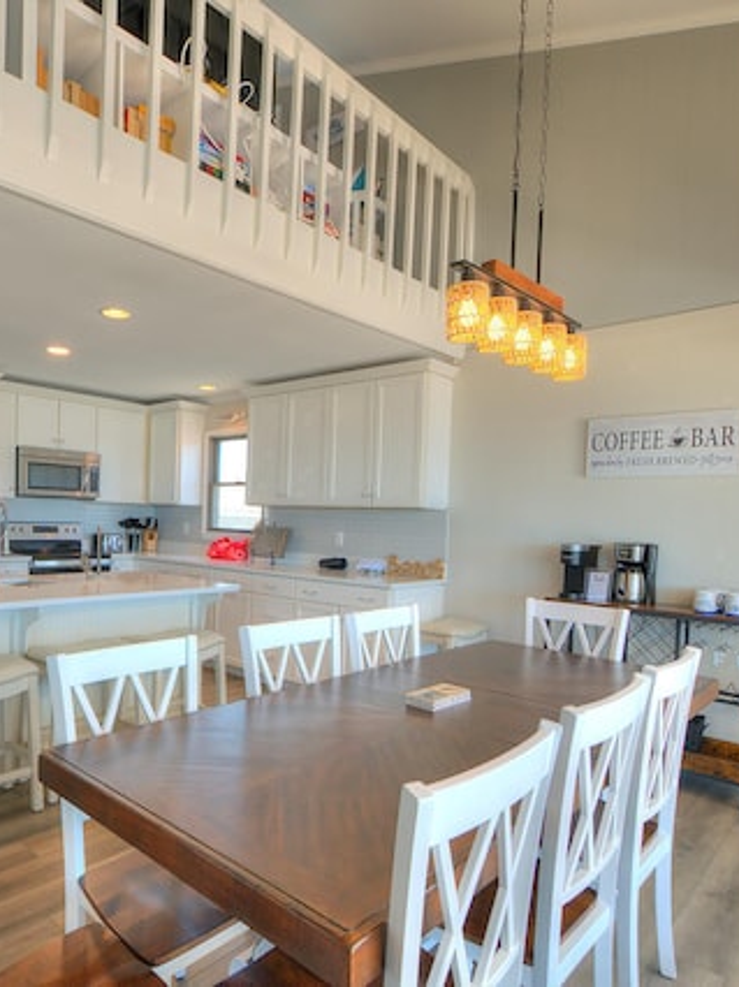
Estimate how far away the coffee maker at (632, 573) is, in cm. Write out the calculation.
Edges: (635, 542), (635, 604)
Physical size ≈ 32.8 cm
Apparent size = 604 - 542 = 62 px
Focal length ≈ 650 px
Depth = focal length · physical size / apparent size = 650 · 32.8 / 62 = 343.9 cm
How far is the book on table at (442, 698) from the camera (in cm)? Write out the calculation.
Edges: (405, 706), (470, 689)
Physical size ≈ 19.9 cm
Apparent size = √((470 - 405)² + (706 - 689)²) = 67 px
Depth = focal length · physical size / apparent size = 650 · 19.9 / 67 = 193.1 cm
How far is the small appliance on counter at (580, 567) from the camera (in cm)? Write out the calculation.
Edges: (580, 543), (580, 600)
Physical size ≈ 31.7 cm
Apparent size = 600 - 543 = 57 px
Depth = focal length · physical size / apparent size = 650 · 31.7 / 57 = 361.5 cm
